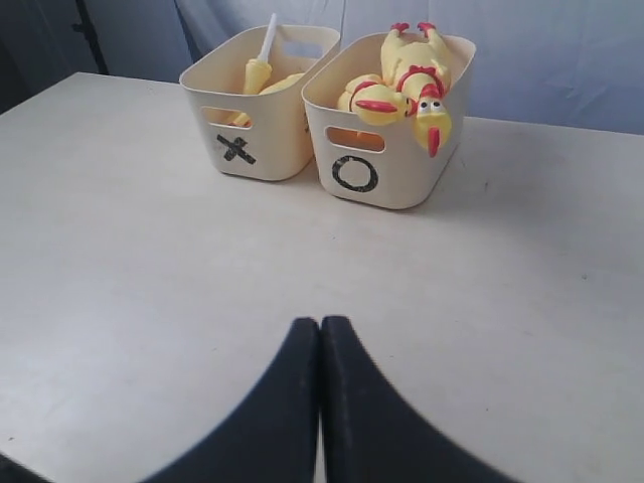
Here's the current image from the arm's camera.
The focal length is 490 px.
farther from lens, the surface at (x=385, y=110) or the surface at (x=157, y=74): the surface at (x=157, y=74)
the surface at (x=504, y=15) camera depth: 82.2 centimetres
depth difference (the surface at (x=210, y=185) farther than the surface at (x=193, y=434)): 30.2 centimetres
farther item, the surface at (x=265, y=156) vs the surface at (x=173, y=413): the surface at (x=265, y=156)
